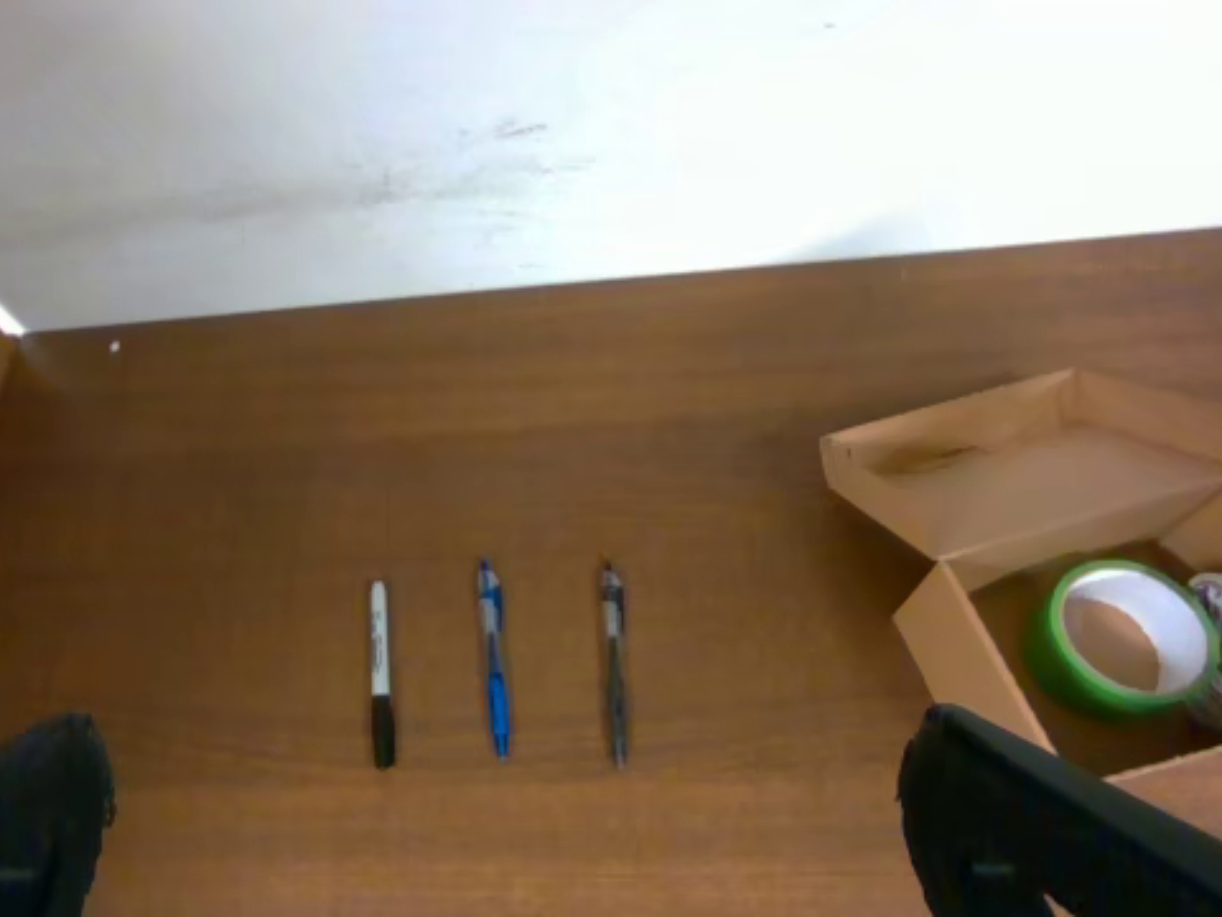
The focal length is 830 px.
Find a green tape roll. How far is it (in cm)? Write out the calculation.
Location: (1116, 584)
Edges: (1092, 712), (1161, 573)
Apparent size = √((1161 - 1092)² + (712 - 573)²) = 155 px
Physical size ≈ 9.4 cm
Depth = focal length × physical size / apparent size = 830 × 9.4 / 155 = 50.3 cm
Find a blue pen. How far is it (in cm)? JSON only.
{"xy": [490, 576], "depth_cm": 61.7}
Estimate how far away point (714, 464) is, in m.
0.65
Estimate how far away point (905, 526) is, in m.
0.51
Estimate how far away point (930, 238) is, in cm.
70.7
